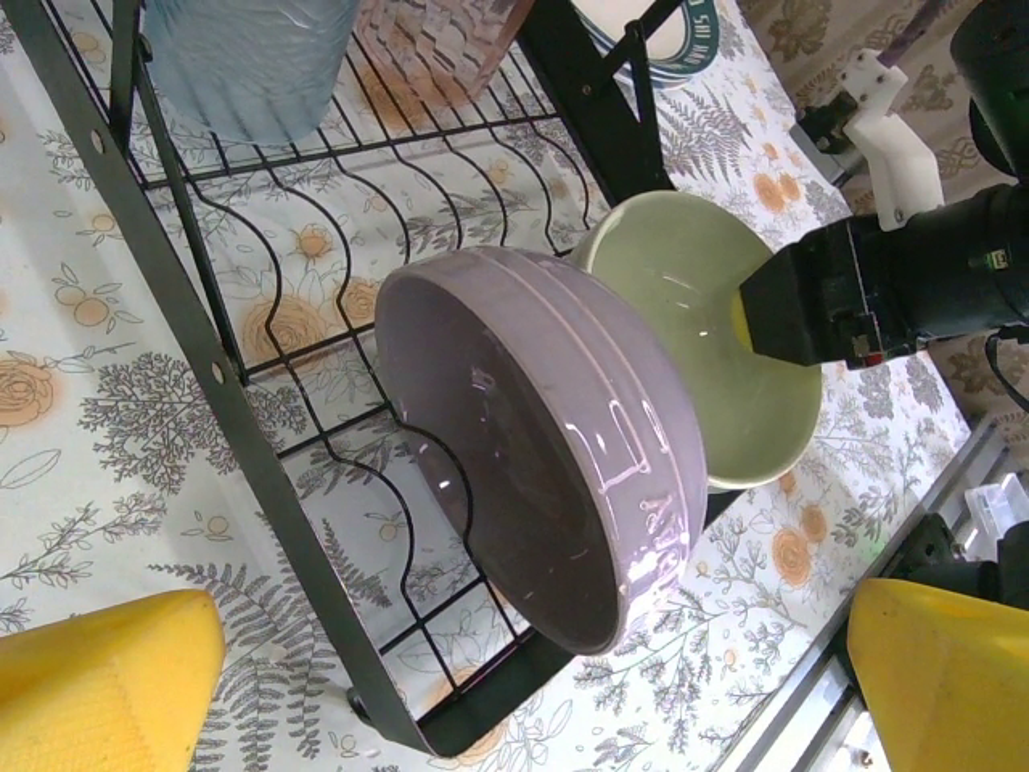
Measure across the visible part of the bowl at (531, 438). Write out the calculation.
Physical size ≈ 12.6 cm
Edges: (463, 251), (651, 607)
Apparent size = √((651 - 463)² + (607 - 251)²) = 403 px
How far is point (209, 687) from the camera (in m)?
0.092
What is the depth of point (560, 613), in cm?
24.3
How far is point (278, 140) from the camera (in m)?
0.316
